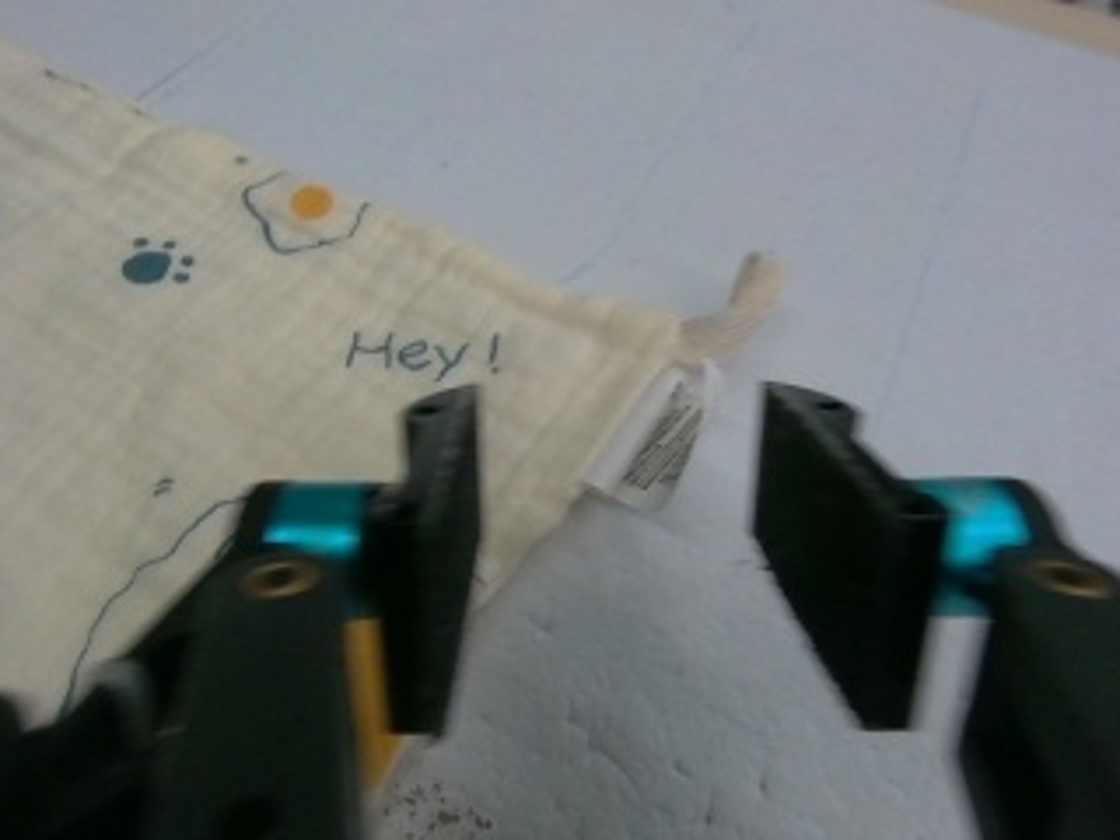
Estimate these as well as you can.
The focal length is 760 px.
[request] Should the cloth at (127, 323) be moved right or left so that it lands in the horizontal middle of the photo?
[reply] right
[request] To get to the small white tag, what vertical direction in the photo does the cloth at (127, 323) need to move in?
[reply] down
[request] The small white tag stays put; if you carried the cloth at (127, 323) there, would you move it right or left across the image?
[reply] right
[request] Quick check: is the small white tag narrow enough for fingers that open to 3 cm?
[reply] yes
